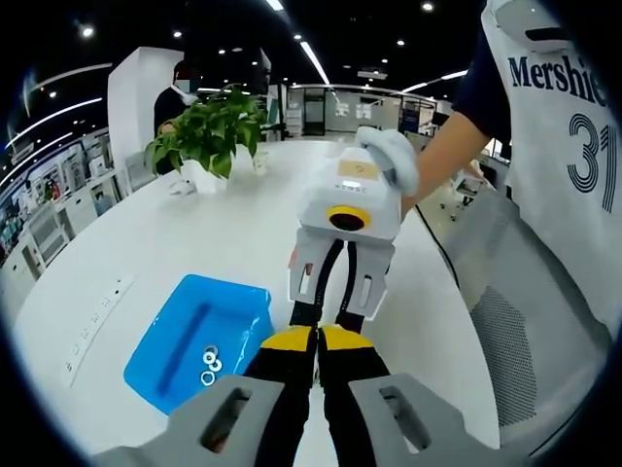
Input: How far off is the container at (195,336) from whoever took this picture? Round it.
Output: That's 21cm.
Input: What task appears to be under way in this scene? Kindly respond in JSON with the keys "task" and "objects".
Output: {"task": "handling small ring-shaped parts at a table with gripper devices", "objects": ["small metallic rings", "blue tray", "gripper devices"]}
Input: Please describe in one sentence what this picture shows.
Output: The picture is a wide-angle view from a gripper over a white table in a large indoor workspace, with a second hand-held gripper device, a blue tray of small metallic rings, a green plant and a person in a white jersey in view.
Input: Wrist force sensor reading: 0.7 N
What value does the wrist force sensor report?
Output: The wrist force sensor reports 0.7 N.
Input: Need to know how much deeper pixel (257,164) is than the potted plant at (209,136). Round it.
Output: Pixel (257,164) is farther by 27cm.
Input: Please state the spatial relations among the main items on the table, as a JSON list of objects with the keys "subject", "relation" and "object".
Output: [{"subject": "small metallic rings", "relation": "in", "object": "blue tray"}, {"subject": "blue tray", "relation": "on", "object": "white table"}, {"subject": "green plant", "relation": "on", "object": "white table"}, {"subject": "white power strip", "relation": "next to", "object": "blue tray"}]
